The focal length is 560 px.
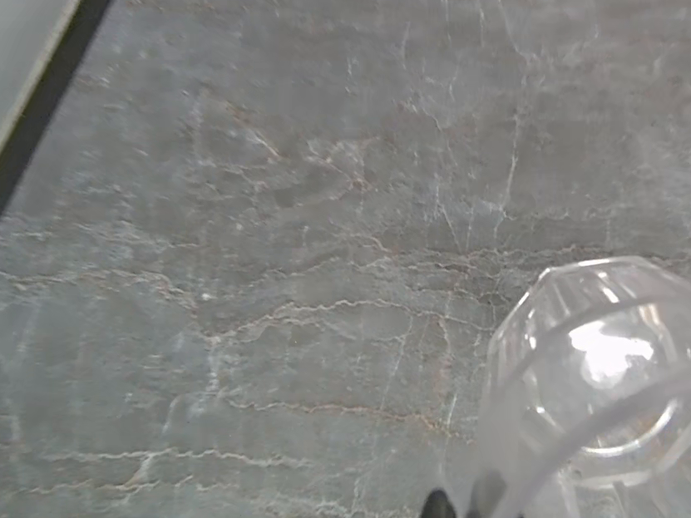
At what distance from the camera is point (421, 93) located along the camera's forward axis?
0.763ft

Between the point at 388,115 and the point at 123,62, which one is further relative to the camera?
the point at 123,62

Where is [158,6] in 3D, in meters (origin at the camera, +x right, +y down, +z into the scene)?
(-0.083, -0.110, 0.275)

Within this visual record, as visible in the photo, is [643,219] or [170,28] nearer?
[643,219]

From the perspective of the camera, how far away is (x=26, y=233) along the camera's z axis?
0.881 feet

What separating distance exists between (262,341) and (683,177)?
0.577 ft

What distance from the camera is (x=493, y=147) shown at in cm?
22.0

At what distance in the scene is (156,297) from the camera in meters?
0.25

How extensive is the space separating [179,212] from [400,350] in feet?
0.35

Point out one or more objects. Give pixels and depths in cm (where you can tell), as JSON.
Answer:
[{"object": "grey marbled table", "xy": [242, 206], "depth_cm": 24.5}, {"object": "clear glass", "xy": [622, 379]}]

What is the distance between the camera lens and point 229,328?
0.24 metres

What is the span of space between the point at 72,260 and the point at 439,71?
167 mm

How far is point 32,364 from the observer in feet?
0.84

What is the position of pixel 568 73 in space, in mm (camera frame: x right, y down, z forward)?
(94, -73, 217)

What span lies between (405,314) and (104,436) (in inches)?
4.69

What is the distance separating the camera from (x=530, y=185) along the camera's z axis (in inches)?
8.40

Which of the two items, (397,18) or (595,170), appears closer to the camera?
(595,170)

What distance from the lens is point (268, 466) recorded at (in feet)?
0.73
